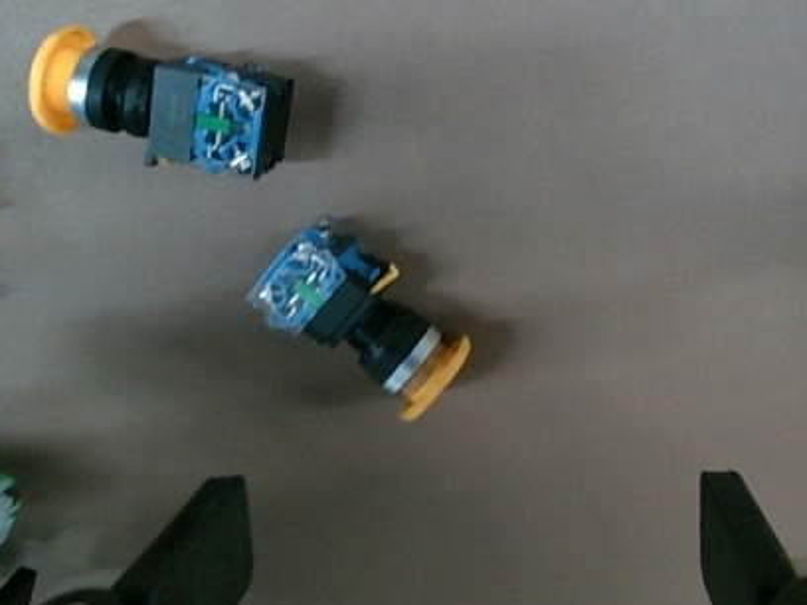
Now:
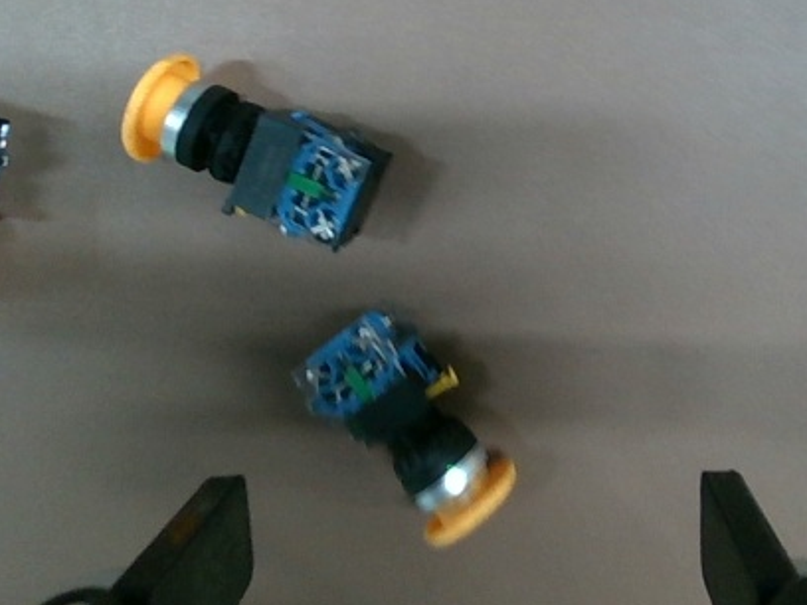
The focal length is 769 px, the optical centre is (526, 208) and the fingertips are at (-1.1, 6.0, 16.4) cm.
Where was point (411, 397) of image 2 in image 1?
[357, 297]
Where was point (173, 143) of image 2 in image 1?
[82, 110]
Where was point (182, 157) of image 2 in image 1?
[96, 121]
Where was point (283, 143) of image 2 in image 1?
[184, 88]
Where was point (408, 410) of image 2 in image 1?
[357, 308]
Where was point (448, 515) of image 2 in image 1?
[413, 392]
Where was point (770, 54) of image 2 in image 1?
out of view
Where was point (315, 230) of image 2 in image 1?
[233, 163]
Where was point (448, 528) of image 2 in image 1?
[417, 404]
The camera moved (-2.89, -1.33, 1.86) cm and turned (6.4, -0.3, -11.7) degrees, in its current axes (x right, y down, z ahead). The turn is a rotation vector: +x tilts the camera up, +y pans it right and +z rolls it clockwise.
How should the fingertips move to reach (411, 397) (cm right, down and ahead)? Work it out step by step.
In image 1: (357, 297)
Lens distortion: small
Without the rotation = (357, 297) rotated by (-6.4, 0.3, 11.7) degrees = (335, 348)
Shift in x = 335 - 411 = -76 px
Pixels from centre = 335 - 526 = -191 px
Depth = (focal length * move right - pixels from centre * move ahead) / shift = (769 * (-2.89) - (-191) * 1.86) / (-76) = (-2222.41 - (-355.26)) / (-76) = -1867.15 / (-76) = 24.6 cm
Right of the camera = (x - centre x) * depth / focal length = (411 - 526) * 24.6 / 769 = -3.7 cm
Down from the camera = (y - centre y) * depth / focal length = (397 - 208) * 24.6 / 769 = 6.0 cm
Offset = (right, down, depth) - fingertips = (-3.7, 6.0, 24.6) - (-1.1, 6.0, 16.4) = (-2.6, 0.0, 8.2) cm
Between the fingers? no
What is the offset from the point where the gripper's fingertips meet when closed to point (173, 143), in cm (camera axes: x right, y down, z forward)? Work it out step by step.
In image 1: (82, 110)
Lens distortion: small
Without the rotation = (82, 110) rotated by (-6.4, 0.3, 11.7) degrees = (114, 110)
Shift in x = 114 - 173 = -59 px
Pixels from centre = 114 - 526 = -412 px
Depth = (focal length * move right - pixels from centre * move ahead) / shift = (769 * (-2.89) - (-412) * 1.86) / (-59) = (-2222.41 - (-766.32)) / (-59) = -1456.09 / (-59) = 24.7 cm
Right of the camera = (x - centre x) * depth / focal length = (173 - 526) * 24.7 / 769 = -11.3 cm
Down from the camera = (y - centre y) * depth / focal length = (143 - 208) * 24.7 / 769 = -2.1 cm
Offset = (right, down, depth) - fingertips = (-11.3, -2.1, 24.7) - (-1.1, 6.0, 16.4) = (-10.2, -8.1, 8.3) cm
Between the fingers? no
